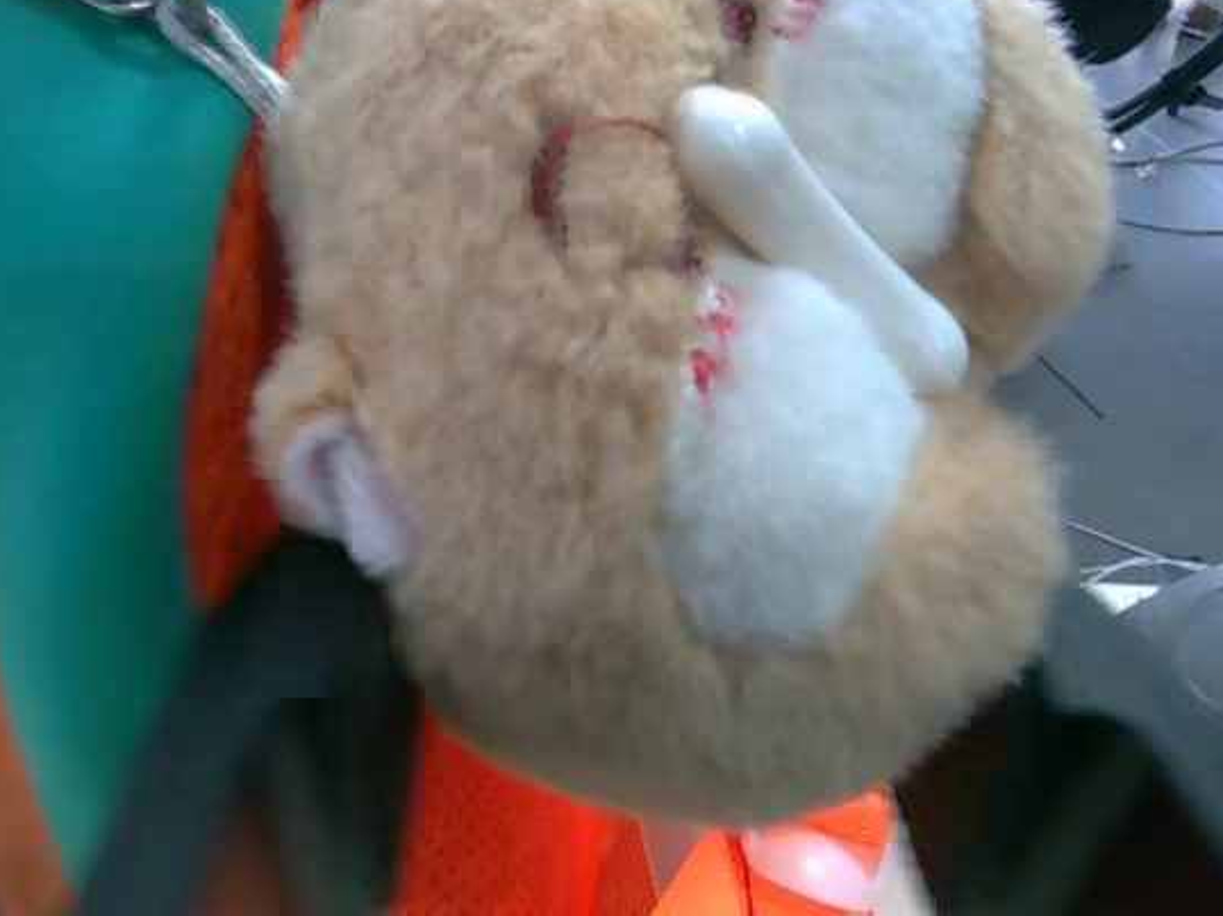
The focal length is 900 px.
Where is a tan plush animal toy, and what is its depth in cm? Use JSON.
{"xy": [687, 346], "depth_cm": 6.3}
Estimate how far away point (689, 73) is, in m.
0.070
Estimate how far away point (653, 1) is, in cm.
7.1
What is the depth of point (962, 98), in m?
0.074
